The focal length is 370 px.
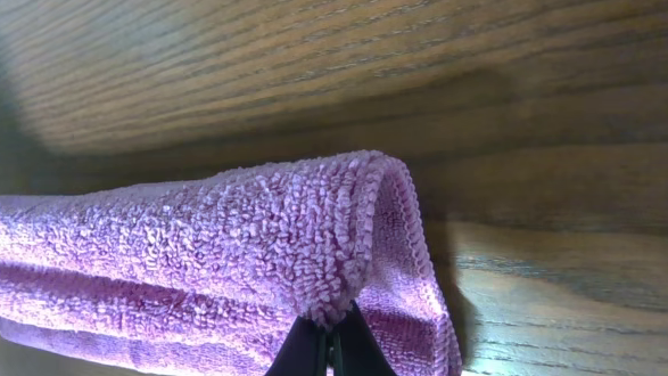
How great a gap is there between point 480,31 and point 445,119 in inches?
1.12

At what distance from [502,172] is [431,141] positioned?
24 millimetres

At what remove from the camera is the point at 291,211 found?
0.319ft

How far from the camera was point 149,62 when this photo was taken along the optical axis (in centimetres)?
18.8

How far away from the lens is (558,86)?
0.351 feet

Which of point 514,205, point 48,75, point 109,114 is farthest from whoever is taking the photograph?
point 48,75

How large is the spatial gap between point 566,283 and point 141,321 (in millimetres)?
159

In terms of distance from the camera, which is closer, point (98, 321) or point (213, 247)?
point (213, 247)

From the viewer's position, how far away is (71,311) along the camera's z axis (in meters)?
0.167

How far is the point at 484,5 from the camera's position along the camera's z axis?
0.375 ft

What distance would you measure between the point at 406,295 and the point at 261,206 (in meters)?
0.057

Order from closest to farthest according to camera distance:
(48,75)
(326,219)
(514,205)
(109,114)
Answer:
(326,219) < (514,205) < (109,114) < (48,75)

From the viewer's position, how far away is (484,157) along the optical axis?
11.7 cm

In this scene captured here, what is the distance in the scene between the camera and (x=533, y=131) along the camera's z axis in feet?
0.363

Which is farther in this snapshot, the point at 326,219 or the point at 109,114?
the point at 109,114

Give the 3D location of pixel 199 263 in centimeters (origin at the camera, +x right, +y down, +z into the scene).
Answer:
(-4.2, 2.4, 11.4)

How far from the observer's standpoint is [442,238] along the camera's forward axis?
0.125 m

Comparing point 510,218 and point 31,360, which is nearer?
point 510,218

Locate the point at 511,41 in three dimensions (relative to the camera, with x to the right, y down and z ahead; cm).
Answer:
(5.3, -4.4, 11.2)

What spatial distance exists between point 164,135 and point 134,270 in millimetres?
79

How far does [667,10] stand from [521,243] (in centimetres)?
7.0

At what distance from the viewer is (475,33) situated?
0.116m

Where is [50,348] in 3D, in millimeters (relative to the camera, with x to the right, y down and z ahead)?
(-177, 100, 224)
